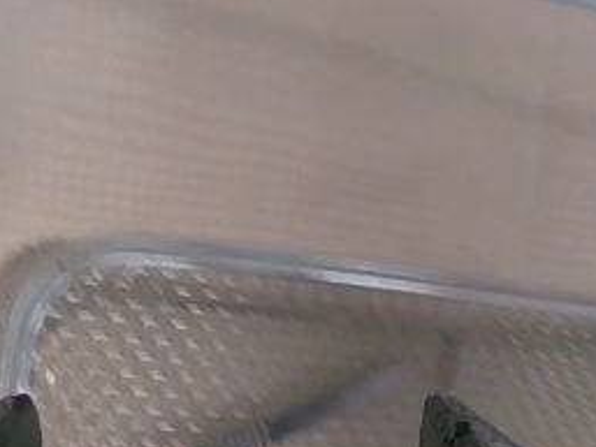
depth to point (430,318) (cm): 35
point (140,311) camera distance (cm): 30
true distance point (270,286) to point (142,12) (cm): 9
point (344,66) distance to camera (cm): 33
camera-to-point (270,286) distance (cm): 32
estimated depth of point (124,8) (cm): 29
